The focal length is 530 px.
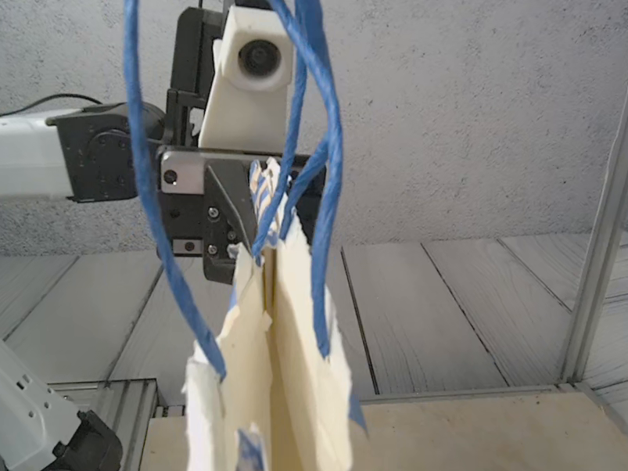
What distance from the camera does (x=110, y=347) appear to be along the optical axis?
0.773 m

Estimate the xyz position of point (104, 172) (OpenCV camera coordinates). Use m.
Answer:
(-0.146, -0.039, 0.369)

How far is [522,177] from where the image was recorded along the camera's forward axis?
0.776 m

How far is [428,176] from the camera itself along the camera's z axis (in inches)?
29.76

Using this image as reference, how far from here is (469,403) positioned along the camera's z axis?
30.42 inches

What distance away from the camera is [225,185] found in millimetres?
286

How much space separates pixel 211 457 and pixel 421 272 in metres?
0.721

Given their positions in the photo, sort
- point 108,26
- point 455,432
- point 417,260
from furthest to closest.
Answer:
point 417,260, point 455,432, point 108,26

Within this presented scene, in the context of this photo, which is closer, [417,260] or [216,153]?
[216,153]

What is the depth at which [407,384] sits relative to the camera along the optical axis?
0.835 m

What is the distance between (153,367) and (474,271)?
508 millimetres

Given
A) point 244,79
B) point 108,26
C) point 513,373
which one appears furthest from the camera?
point 513,373

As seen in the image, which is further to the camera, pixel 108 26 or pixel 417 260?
pixel 417 260

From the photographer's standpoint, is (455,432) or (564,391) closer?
(455,432)

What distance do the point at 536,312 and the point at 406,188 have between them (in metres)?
0.288

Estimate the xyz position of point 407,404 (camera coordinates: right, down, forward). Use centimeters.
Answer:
(13.9, 23.8, 76.7)

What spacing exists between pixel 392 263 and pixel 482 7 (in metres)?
0.334

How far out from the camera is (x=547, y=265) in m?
0.803

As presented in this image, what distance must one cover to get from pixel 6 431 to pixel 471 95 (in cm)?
64.9

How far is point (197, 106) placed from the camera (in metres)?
0.348

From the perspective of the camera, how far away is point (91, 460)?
1.598 ft

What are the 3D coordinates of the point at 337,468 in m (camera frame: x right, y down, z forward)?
(0.004, 0.038, 0.090)

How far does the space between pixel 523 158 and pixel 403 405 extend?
14.84 inches
